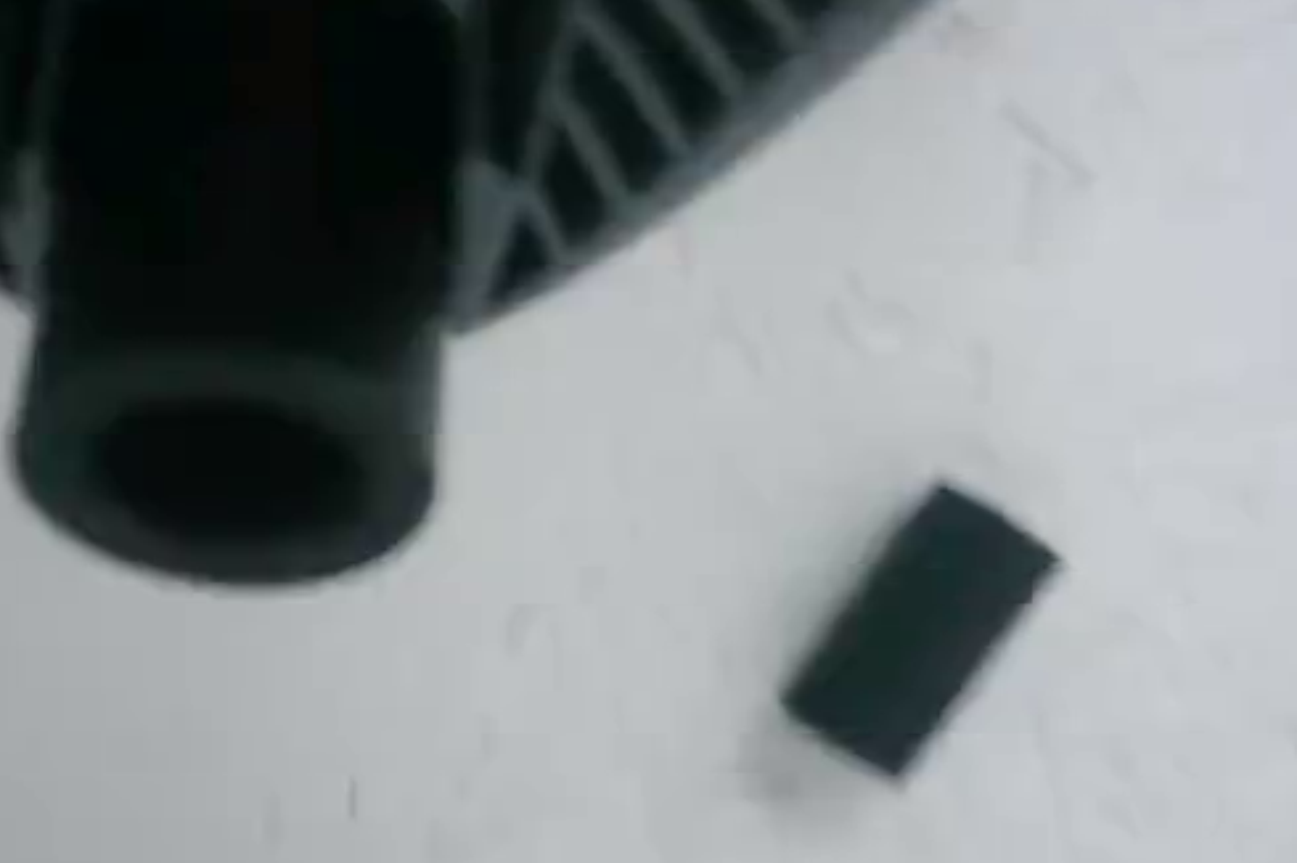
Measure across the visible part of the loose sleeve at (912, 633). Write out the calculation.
Physical size ≈ 6.1 cm
Endpoints: (831, 745), (1001, 512)
Size in pixels = √((1001 - 831)² + (745 - 512)²) = 288 px
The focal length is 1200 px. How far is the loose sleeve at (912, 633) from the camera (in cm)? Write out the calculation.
Distance from the camera = focal length · physical size / size in pixels = 1200 · 6.1 / 288 = 25.4 cm
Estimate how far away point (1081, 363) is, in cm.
26.9
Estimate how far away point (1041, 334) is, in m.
0.27
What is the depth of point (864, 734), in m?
0.25
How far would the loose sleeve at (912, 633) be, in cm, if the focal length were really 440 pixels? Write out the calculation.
Distance from the camera = focal length · physical size / size in pixels = 440 · 6.1 / 288 = 9.3 cm
